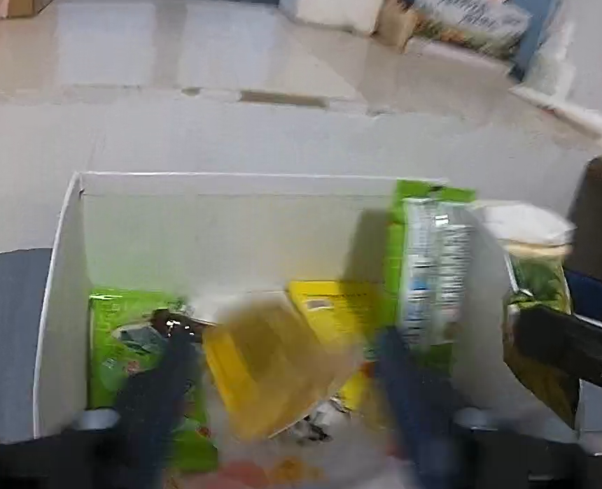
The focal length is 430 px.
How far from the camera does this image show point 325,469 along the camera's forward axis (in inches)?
9.92

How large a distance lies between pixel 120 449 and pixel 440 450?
62mm

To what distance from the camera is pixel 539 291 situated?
0.503 ft

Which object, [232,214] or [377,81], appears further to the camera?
[377,81]

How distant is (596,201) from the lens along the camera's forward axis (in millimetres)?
695

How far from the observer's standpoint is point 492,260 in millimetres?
298

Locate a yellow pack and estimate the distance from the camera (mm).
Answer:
(339, 300), 361 mm

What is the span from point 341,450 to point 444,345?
11.6cm

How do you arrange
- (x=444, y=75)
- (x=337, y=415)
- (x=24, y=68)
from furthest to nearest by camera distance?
(x=444, y=75)
(x=24, y=68)
(x=337, y=415)

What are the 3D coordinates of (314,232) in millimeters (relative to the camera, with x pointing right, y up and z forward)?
(11, 9, 333)

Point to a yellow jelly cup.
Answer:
(272, 370)

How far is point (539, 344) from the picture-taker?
13.0 centimetres

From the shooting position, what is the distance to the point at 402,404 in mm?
86

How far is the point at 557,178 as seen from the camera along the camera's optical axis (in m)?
0.611

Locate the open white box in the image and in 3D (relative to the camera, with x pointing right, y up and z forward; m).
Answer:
[62, 300], at (-0.121, -0.030, 0.194)

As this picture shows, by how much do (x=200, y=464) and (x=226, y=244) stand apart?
157 millimetres

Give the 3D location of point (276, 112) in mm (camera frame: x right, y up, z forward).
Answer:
(-23, 127, 399)

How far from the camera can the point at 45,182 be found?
1.186ft

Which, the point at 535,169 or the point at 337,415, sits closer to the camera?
the point at 337,415

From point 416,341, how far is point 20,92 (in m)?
0.389
